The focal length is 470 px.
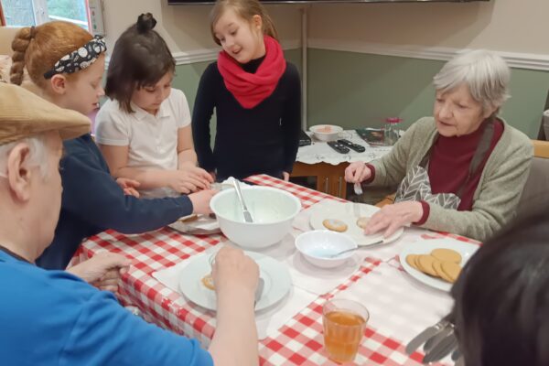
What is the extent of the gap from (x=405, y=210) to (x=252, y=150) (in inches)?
37.6

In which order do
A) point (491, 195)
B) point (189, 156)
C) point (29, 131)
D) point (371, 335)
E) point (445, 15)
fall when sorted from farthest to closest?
1. point (445, 15)
2. point (189, 156)
3. point (491, 195)
4. point (371, 335)
5. point (29, 131)

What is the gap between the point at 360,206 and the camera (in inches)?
57.6

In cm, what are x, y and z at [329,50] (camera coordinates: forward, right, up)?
(370, 43, 103)

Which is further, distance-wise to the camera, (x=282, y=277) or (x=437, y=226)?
(x=437, y=226)

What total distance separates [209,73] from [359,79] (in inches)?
71.3

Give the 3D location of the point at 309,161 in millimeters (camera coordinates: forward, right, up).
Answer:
(2746, 204, 125)

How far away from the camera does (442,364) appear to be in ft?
2.78

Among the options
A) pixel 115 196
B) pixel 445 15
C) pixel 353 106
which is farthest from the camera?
pixel 353 106

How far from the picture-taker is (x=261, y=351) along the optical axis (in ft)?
2.91

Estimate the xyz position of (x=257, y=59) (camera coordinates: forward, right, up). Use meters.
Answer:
(2.04, -0.07, 0.54)

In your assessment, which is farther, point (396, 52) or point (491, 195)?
point (396, 52)

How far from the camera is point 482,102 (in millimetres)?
1510

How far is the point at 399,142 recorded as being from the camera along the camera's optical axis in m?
1.83

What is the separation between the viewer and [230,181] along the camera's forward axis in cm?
145

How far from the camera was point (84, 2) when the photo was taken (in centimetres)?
332

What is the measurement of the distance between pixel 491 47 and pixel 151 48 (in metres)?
2.25

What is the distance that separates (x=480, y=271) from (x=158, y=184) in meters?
1.36

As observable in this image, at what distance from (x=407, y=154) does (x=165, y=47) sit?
978 mm

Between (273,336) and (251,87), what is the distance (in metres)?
1.28

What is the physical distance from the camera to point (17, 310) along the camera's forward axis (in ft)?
1.95

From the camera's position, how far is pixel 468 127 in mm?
1567

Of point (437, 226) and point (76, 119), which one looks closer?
point (76, 119)
